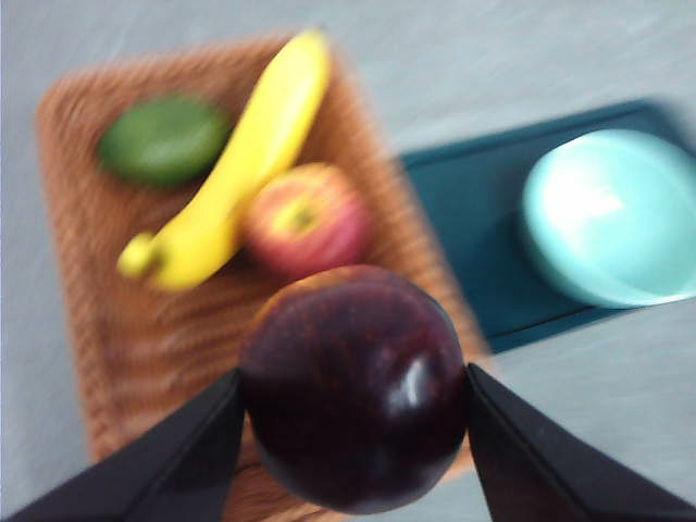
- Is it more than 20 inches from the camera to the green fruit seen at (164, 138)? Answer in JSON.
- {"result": false}
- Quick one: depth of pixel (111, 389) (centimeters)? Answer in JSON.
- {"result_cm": 24.5}
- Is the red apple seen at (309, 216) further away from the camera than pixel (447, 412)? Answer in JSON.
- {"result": true}
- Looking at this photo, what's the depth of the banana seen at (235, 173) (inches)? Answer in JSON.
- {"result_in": 11.7}
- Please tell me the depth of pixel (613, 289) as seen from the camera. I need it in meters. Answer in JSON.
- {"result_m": 0.312}
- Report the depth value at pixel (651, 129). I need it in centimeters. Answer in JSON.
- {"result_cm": 41.5}
